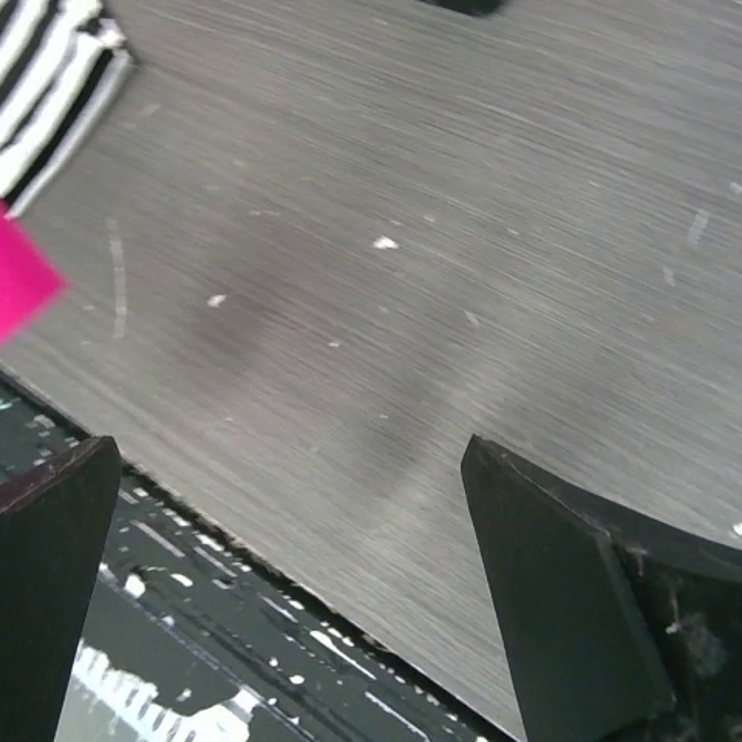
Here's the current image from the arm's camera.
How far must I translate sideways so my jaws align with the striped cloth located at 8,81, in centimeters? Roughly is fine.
Best guess: 20 centimeters to the left.
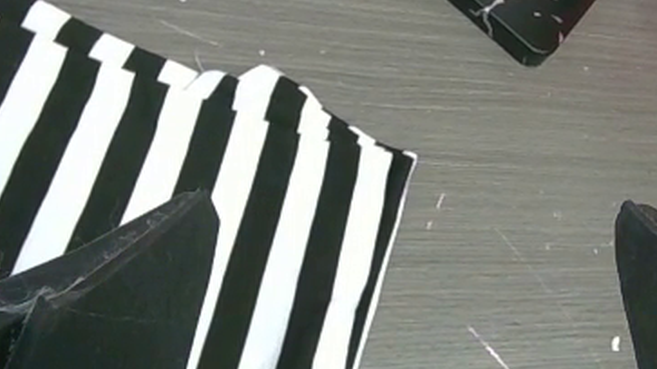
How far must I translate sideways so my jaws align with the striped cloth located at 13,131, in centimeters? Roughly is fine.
Best guess: 20 centimeters to the left.
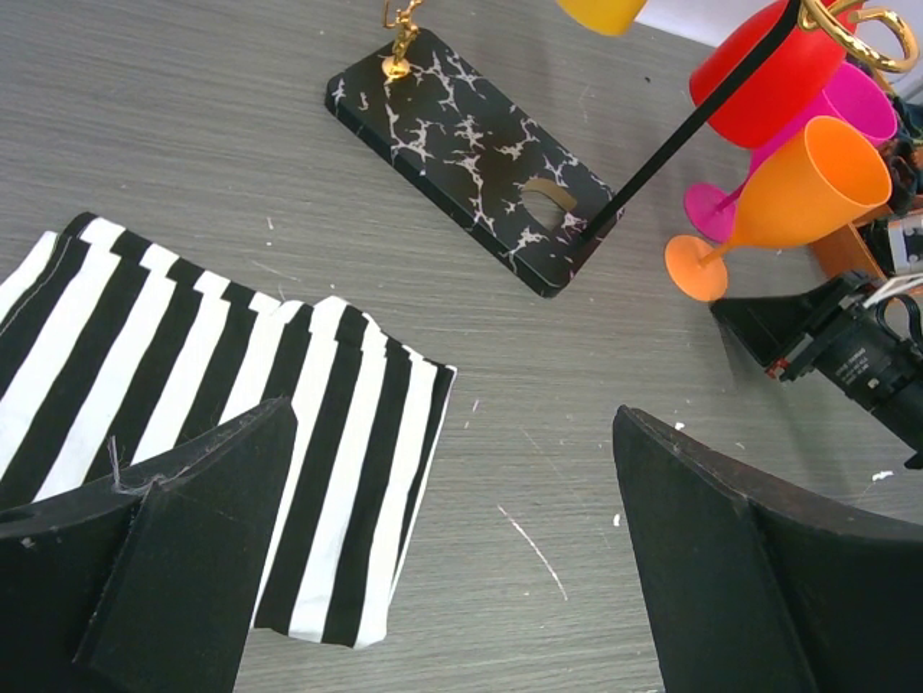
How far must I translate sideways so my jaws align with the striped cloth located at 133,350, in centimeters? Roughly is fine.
Best guess: 20 centimeters to the left.
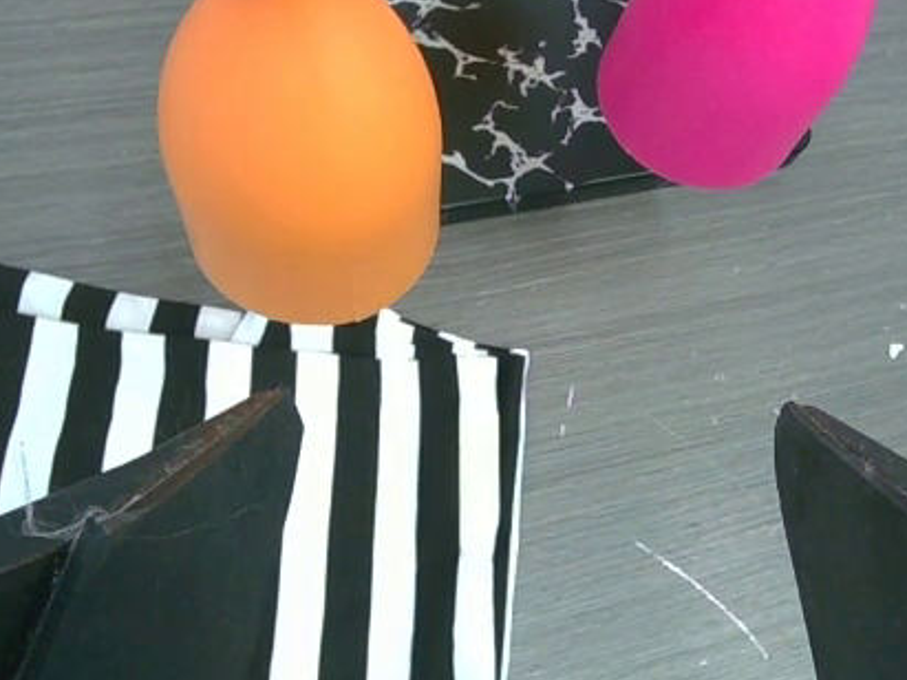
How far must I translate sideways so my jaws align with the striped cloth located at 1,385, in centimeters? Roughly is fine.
Best guess: 23 centimeters to the left.
